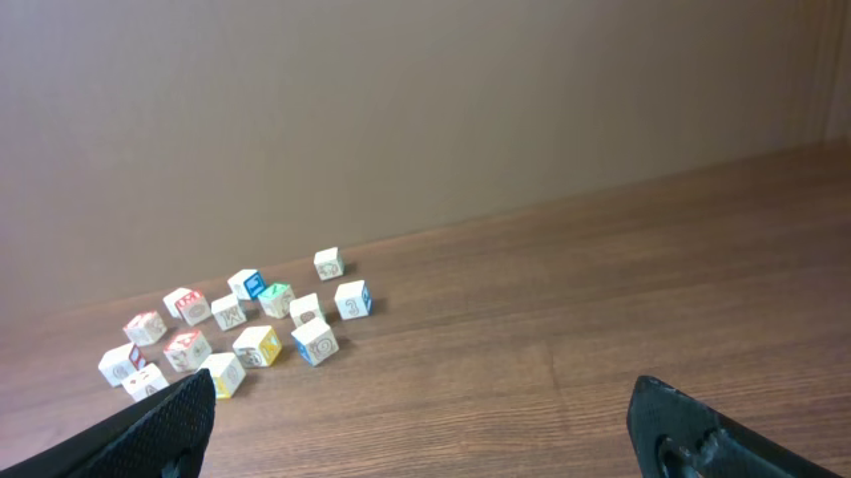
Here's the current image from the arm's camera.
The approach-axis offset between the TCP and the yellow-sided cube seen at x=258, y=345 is 26.4 cm.
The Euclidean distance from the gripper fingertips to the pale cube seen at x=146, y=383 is 41.5 cm.
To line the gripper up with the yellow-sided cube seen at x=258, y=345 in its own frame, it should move 16.0 cm to the left and 19.8 cm down.
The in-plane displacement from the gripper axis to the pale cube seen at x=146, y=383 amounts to 26.0 cm to the left and 22.0 cm down.
